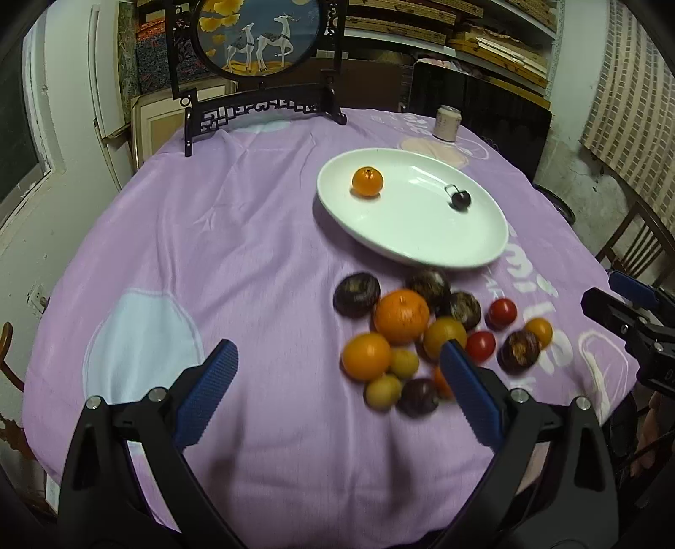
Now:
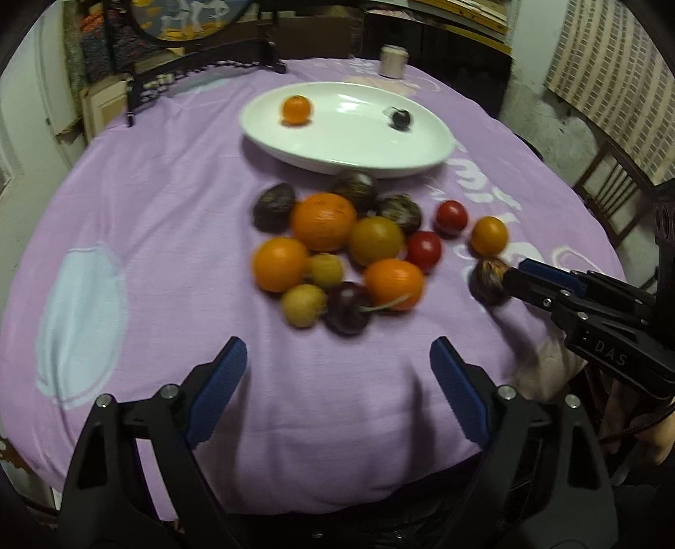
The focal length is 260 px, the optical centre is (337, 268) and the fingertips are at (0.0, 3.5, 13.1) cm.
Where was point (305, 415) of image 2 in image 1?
[379, 479]
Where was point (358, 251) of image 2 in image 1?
[431, 348]
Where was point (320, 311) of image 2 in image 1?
[398, 399]
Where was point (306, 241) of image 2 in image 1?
[388, 336]
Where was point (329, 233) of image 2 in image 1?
[408, 331]
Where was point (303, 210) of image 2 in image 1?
[386, 306]
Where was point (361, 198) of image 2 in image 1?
[435, 297]
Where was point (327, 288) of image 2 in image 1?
[403, 378]
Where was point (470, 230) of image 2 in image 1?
[519, 326]
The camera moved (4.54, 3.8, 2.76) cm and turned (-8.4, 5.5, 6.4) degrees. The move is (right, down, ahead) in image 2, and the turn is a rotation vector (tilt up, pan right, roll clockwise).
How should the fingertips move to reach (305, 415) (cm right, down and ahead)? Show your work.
Same point in image 1: (379, 479)
Lens distortion: too large to triangulate
Depth ≈ 12.2 cm
Right of the camera ≈ -1.7 cm
Down from the camera ≈ 7.8 cm
From the fingertips = (right, down, depth) - fingertips = (-1.7, 7.8, 12.2) - (0.0, 3.5, 13.1) = (-1.7, 4.3, -0.9) cm
Between the fingers? no
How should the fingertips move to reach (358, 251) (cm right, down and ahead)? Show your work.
Same point in image 1: (431, 348)
Lens distortion: too large to triangulate
Depth ≈ 17.2 cm
Right of the camera = (x - centre x) * depth / focal length = (358 - 337) * 17.2 / 260 = 1.4 cm
Down from the camera = (y - centre y) * depth / focal length = (251 - 268) * 17.2 / 260 = -1.1 cm
From the fingertips = (right, down, depth) - fingertips = (1.4, -1.1, 17.2) - (0.0, 3.5, 13.1) = (1.4, -4.6, 4.1) cm
Between the fingers? no
